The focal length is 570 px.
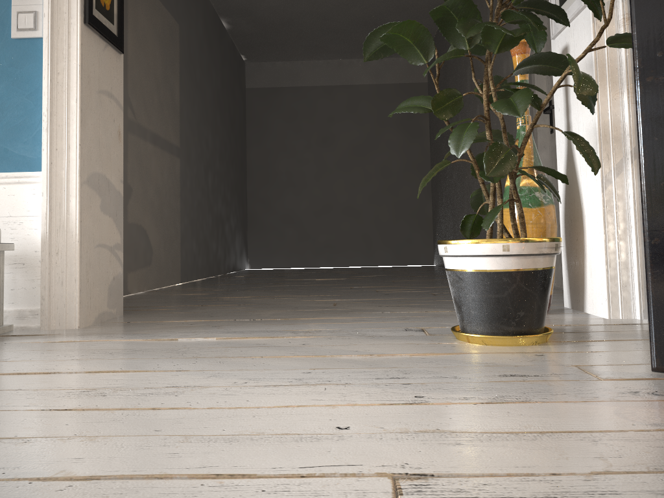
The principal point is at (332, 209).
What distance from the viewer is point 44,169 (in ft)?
7.07

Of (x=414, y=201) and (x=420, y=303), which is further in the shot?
(x=414, y=201)

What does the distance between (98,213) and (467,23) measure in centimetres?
160

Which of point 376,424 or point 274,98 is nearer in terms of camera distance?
point 376,424

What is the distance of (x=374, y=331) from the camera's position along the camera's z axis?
1895 millimetres

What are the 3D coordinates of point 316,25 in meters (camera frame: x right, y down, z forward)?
(-0.19, -2.26, 7.03)

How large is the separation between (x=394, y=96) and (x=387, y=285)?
4738 mm

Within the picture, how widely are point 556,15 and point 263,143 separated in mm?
6733

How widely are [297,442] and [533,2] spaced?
58.8 inches

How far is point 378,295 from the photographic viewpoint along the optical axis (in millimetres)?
3305

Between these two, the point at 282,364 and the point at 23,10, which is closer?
the point at 282,364

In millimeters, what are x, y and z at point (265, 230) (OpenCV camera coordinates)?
(-950, 296, 8198)

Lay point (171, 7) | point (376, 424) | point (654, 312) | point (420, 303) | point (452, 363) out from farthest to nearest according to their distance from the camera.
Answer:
point (171, 7), point (420, 303), point (452, 363), point (654, 312), point (376, 424)

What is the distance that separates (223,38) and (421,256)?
3.93 m

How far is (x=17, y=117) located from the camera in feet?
7.31

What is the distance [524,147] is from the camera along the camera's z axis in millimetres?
1701

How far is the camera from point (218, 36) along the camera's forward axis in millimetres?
6651

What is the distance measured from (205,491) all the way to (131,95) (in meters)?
3.62

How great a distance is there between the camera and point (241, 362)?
56.6 inches

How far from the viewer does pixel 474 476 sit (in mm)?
700

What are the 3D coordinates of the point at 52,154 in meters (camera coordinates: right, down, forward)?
(-1.06, -0.21, 2.17)

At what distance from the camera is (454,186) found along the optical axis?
20.8 feet

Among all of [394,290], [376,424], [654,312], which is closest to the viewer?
[376,424]
